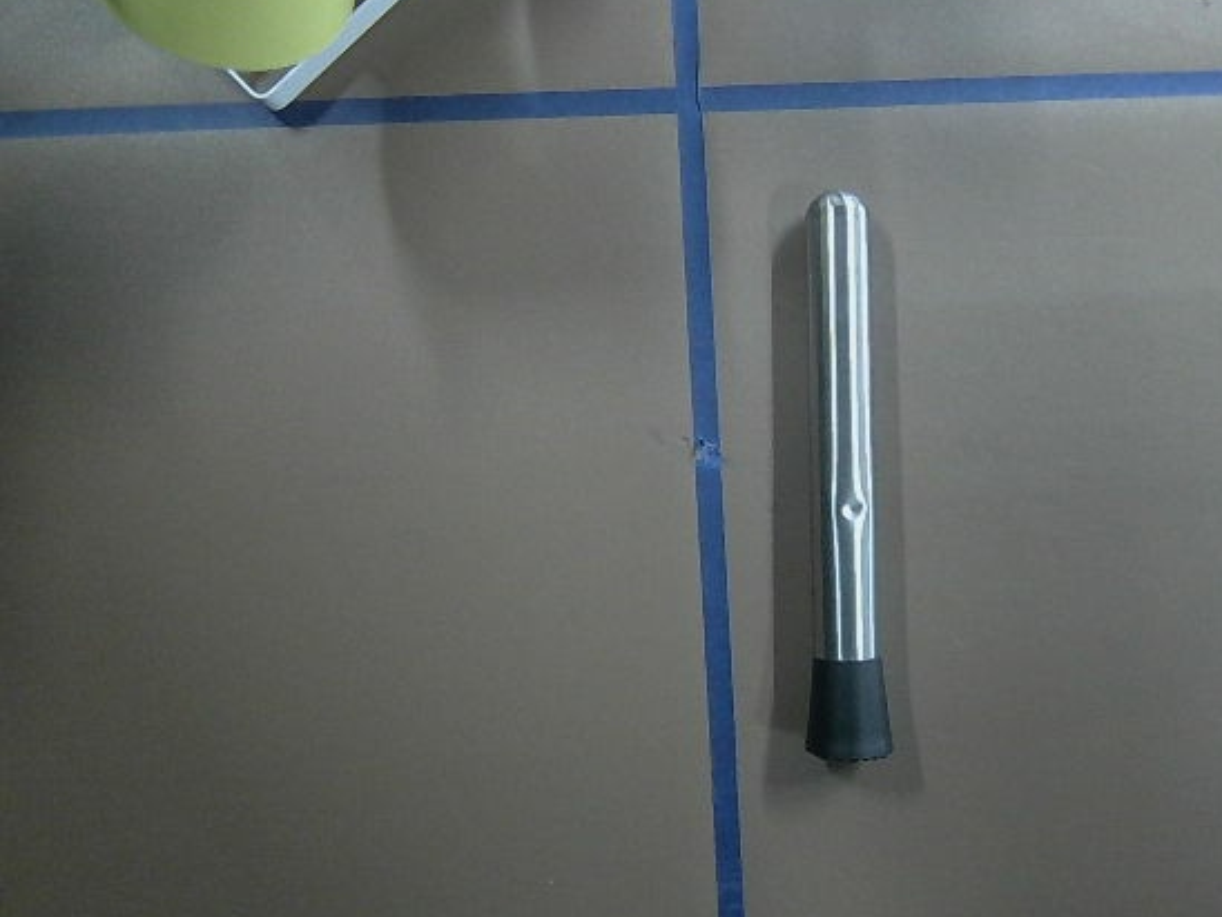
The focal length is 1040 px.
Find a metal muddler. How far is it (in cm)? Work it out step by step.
Pixel: (850, 730)
Opposite edges: (849, 195), (849, 759)
Apparent span = 759 - 195 = 564 px
True span ≈ 20.4 cm
Distance from the camera = focal length * true span / apparent span = 1040 * 20.4 / 564 = 37.6 cm
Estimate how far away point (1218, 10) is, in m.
0.408
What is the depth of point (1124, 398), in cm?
40.4
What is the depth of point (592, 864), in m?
0.390
